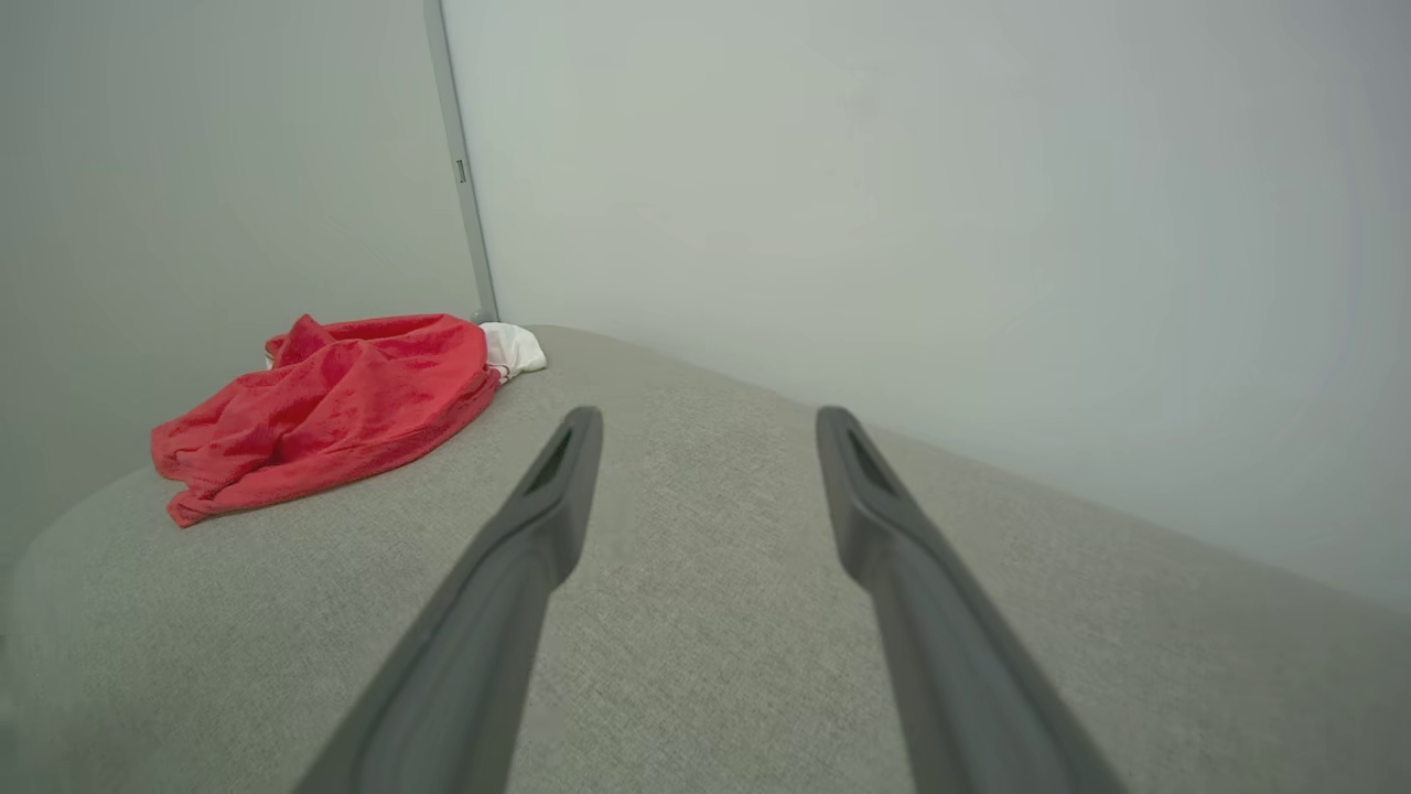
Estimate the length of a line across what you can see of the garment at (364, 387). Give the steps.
Actual size: about 27.2 cm
Edge pixels: (151, 451), (485, 351)
Size in the image = sqrt((485 - 151)^2 + (451 - 351)^2) = 349 px
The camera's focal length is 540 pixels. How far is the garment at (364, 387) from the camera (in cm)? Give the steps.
Distance from the camera = focal length * actual size / size in the image = 540 * 27.2 / 349 = 42.1 cm
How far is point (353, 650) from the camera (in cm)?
26.6
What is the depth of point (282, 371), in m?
0.427
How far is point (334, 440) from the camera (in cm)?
38.3
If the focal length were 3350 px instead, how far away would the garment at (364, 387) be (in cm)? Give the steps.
Distance from the camera = focal length * actual size / size in the image = 3350 * 27.2 / 349 = 261.1 cm
